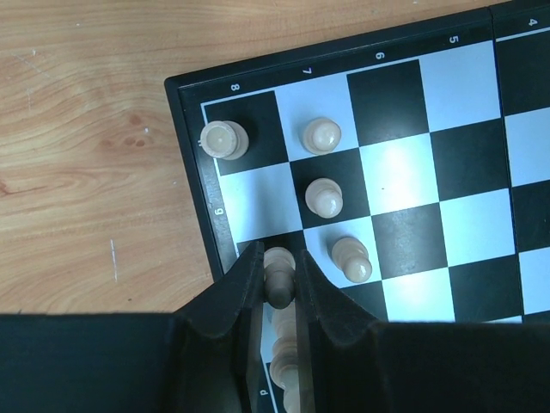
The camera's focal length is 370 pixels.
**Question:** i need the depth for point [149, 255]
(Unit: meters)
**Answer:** 0.193 m

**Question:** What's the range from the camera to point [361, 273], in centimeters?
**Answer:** 14.5 cm

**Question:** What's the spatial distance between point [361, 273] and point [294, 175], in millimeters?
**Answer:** 52 mm

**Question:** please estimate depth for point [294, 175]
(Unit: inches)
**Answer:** 6.6 in

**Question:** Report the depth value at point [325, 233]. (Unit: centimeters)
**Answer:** 17.1 cm

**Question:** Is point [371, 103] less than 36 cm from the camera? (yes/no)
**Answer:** yes

